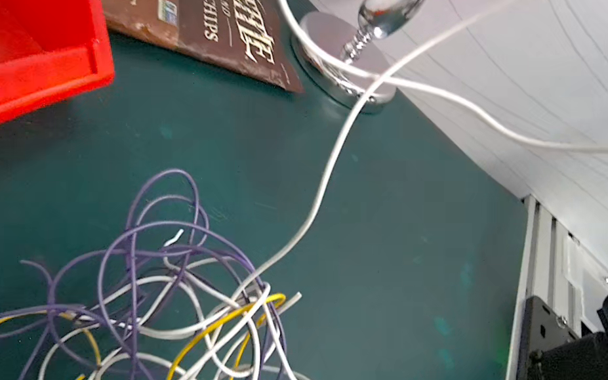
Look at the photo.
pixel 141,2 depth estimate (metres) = 0.367
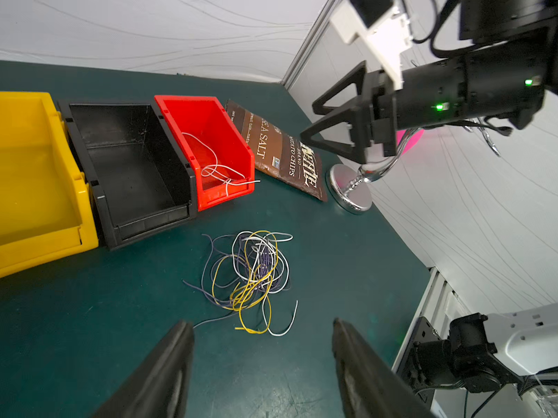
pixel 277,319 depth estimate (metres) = 0.366
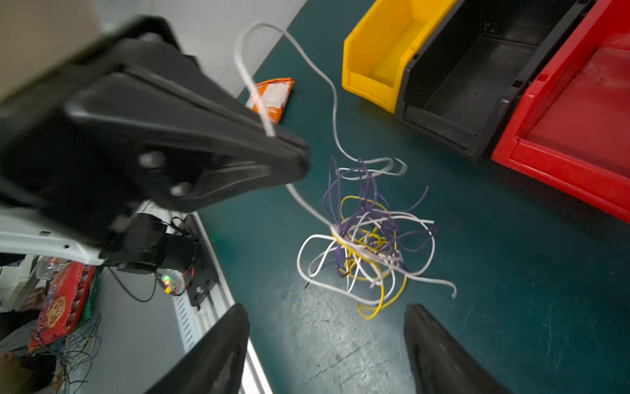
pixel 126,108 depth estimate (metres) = 0.076
